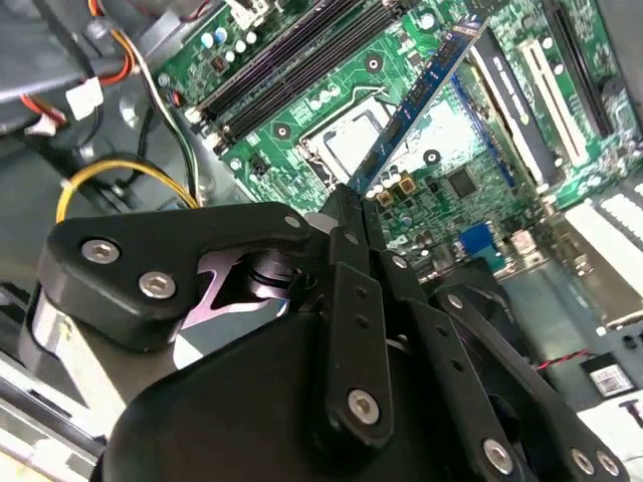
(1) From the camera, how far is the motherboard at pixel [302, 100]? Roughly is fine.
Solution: The distance from the camera to the motherboard at pixel [302, 100] is 266mm.
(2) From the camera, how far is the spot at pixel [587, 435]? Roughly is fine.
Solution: The distance from the camera to the spot at pixel [587, 435] is 88mm.
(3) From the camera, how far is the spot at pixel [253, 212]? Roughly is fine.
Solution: The distance from the camera to the spot at pixel [253, 212] is 111mm.
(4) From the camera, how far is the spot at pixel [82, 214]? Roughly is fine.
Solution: The distance from the camera to the spot at pixel [82, 214] is 297mm.
